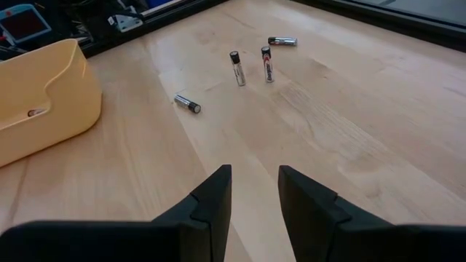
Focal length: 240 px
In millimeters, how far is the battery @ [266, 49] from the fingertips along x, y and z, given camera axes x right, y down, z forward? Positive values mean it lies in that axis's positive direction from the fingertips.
(25, -108, 152)
